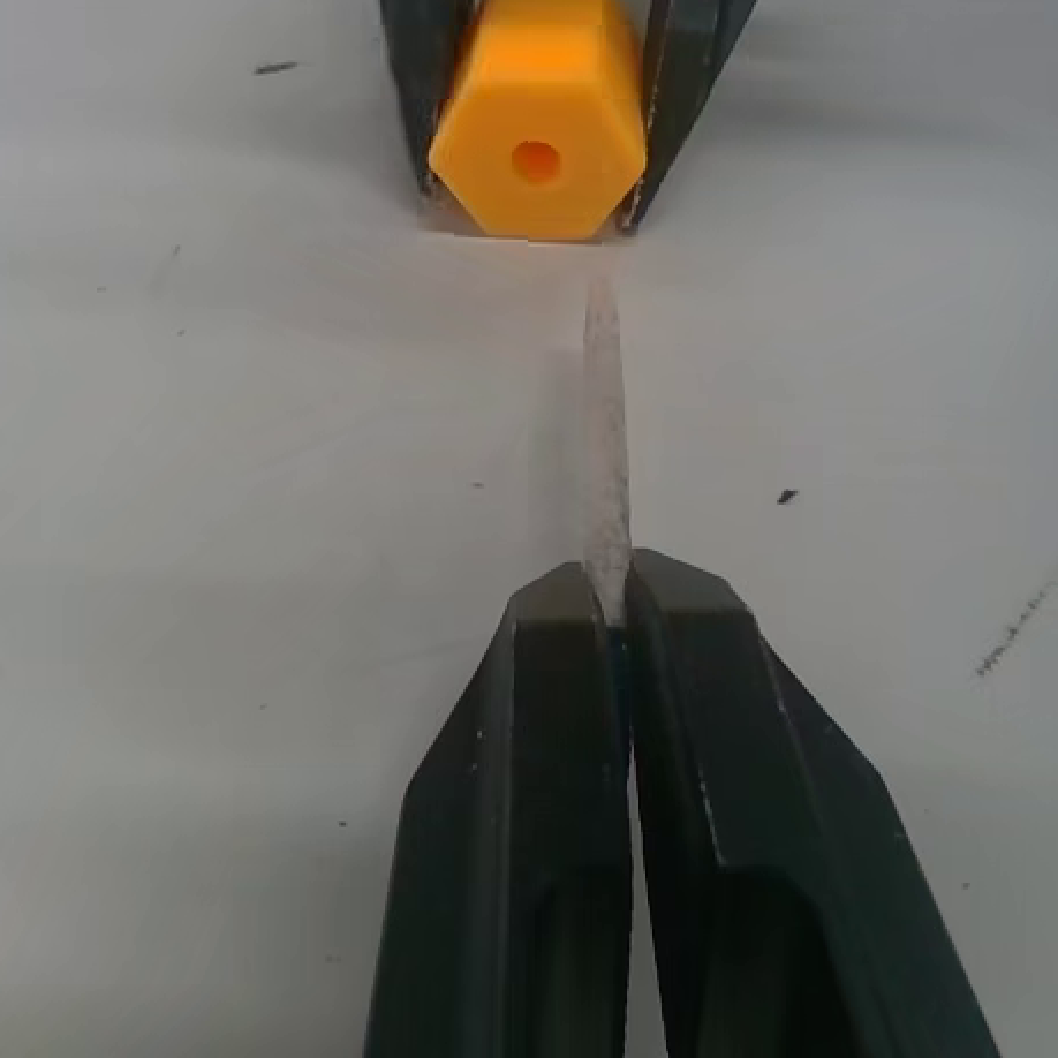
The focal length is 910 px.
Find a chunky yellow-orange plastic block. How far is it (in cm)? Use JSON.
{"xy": [540, 134], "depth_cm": 12.7}
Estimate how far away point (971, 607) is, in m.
0.116
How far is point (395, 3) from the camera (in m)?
0.129
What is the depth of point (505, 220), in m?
0.142
